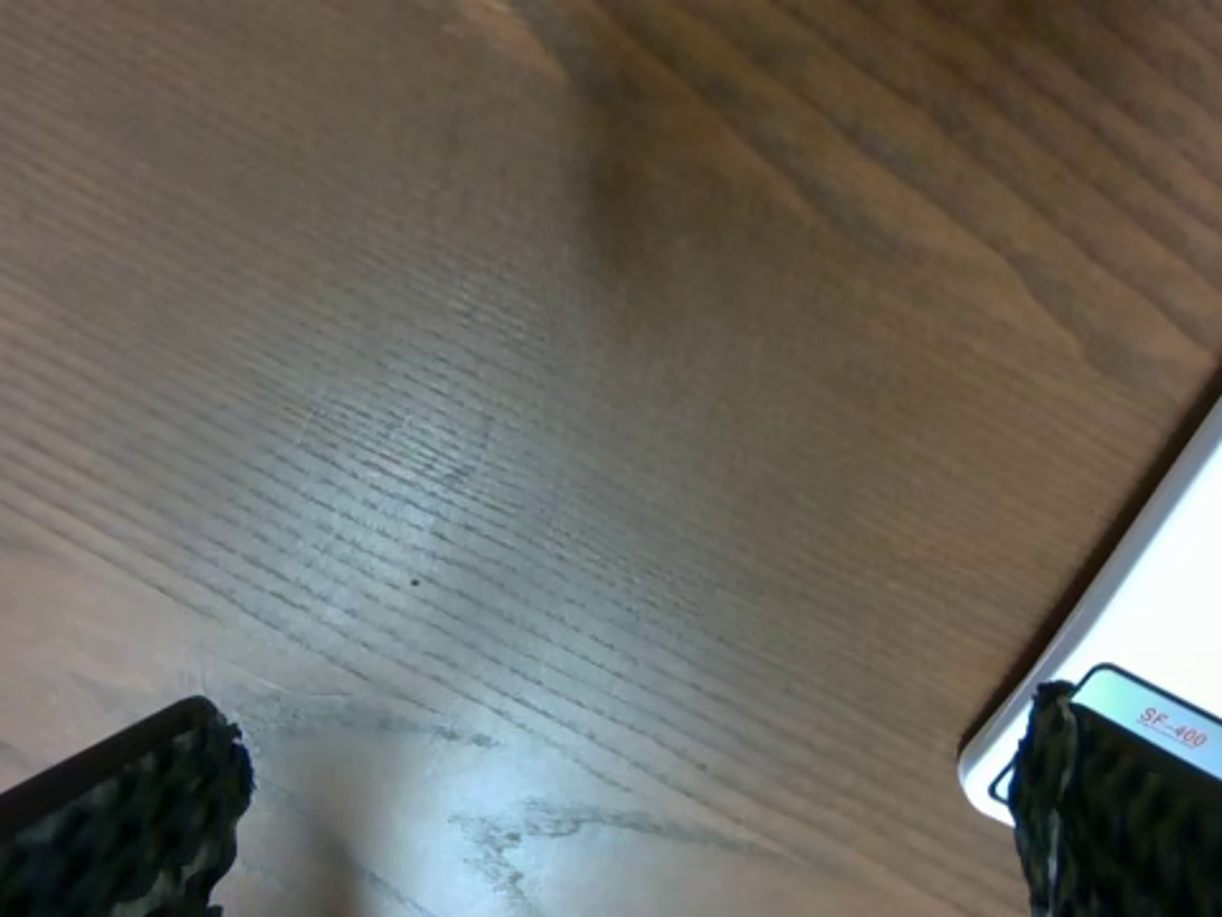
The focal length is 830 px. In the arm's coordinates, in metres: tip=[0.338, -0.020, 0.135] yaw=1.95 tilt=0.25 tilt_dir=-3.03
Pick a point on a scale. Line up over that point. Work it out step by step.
Scale: pixel (1213, 648)
Where the gripper would land: (596, 470)
Gap right in the image ≈ 0.172 m
Gap up in the image ≈ -0.046 m
Image right, in the arm's axes = (cos(yaw), sin(yaw)) = (cos(1.95), sin(1.95)) = (-0.370, 0.929)
Image up, in the arm's axes = (-sin(yaw), cos(yaw)) = (-0.929, -0.370)
Move = gap right * image right + gap up * image up = 0.172 * (-0.370, 0.929) + (-0.046) * (-0.929, -0.370) = (-0.021, 0.177) m
Goal = tip + move = (0.338, -0.020) + (-0.021, 0.177) = (0.317, 0.157) m
Length of the move = sqrt((-0.021)^2 + 0.177^2) = 0.178 m
Lined up to begin with (within 0.02 m)? 0.178 >= 0.02, so no
